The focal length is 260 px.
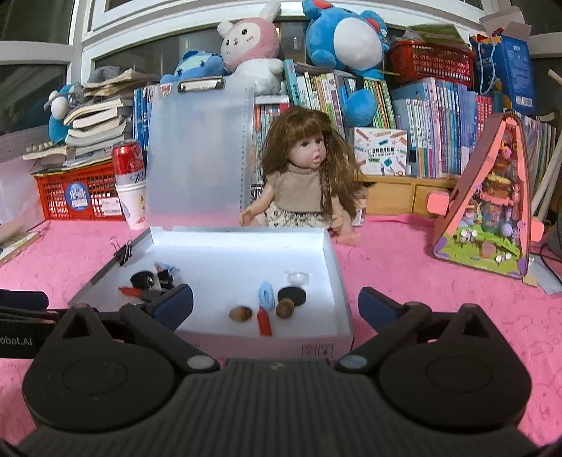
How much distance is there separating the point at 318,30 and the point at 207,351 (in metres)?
0.594

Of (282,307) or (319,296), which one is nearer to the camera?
(282,307)

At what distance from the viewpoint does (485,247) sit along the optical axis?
0.307 m

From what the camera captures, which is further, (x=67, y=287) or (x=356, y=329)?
(x=67, y=287)

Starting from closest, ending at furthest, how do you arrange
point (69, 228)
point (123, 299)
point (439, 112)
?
point (123, 299) → point (439, 112) → point (69, 228)

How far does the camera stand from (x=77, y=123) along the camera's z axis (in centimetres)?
44.8

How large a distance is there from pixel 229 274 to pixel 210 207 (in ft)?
0.590

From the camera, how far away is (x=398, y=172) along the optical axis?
49.5 centimetres

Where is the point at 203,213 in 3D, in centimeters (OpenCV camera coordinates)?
(-14.0, -2.1, 47.7)

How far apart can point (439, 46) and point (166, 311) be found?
67.1cm

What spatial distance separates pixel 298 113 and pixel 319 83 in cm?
16.4

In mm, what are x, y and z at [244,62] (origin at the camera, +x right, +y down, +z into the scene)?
(-76, -371, 516)

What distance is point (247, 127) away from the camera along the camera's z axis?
0.462m

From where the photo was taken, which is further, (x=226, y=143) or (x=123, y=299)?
(x=226, y=143)

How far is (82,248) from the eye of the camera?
0.405 m

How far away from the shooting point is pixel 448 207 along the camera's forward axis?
1.203 feet

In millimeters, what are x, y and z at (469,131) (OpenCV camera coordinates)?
(450, -218, 467)

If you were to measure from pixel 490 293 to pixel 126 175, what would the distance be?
0.639m

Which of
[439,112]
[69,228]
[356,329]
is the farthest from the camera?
[69,228]

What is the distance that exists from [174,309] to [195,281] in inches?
8.86

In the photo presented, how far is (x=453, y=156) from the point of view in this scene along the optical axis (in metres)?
0.496

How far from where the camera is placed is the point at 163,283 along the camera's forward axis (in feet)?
0.908

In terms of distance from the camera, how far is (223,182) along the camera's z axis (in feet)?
1.546
